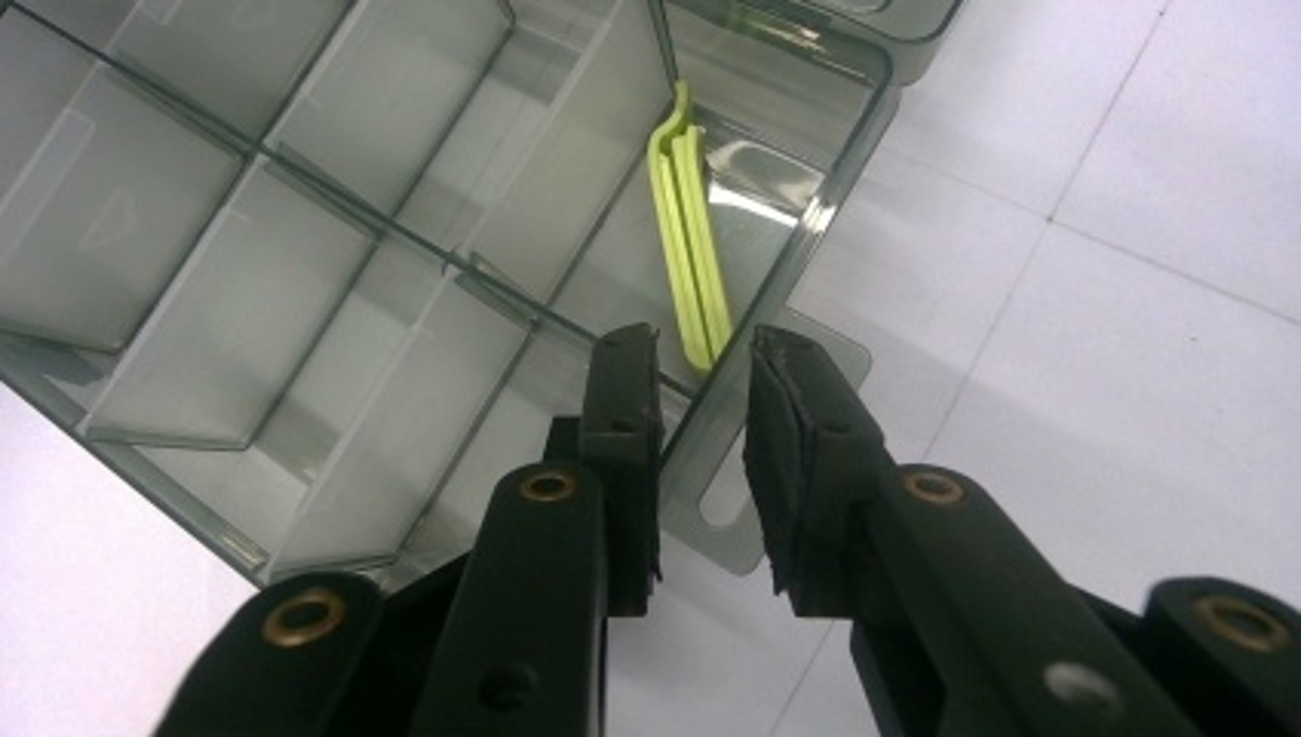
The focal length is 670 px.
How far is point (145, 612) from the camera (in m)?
0.16
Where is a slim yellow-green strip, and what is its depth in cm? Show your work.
Location: (685, 231)
Opposite edges: (659, 232), (711, 224)
Span in pixels = sqrt((711 - 659)^2 + (232 - 224)^2) = 53 px
Real span ≈ 1.1 cm
Depth = focal length * real span / span in pixels = 670 * 1.1 / 53 = 13.9 cm
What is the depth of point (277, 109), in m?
0.18
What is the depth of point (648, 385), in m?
0.09
